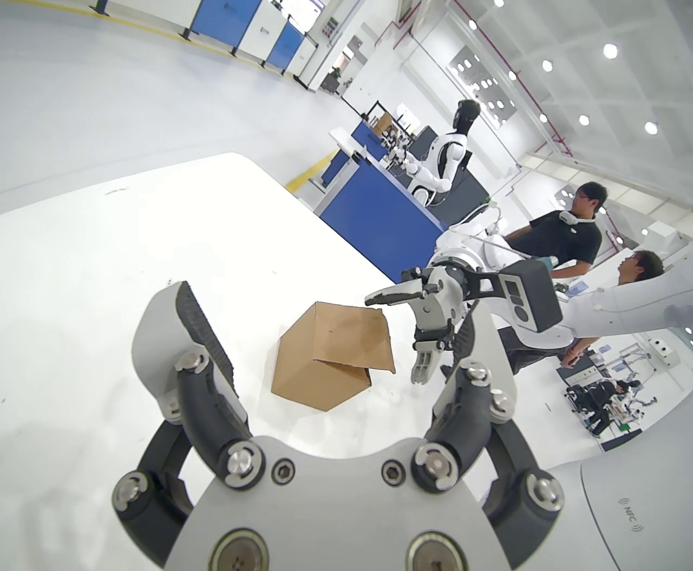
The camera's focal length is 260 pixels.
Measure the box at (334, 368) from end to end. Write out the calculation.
True size ≈ 12.4 cm
Edge pixels: (329, 409), (342, 305)
Size in pixels = √((342 − 329)² + (409 − 305)²) = 105 px
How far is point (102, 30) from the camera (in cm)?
192.4
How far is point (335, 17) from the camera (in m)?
4.608
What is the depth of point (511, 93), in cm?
558.5
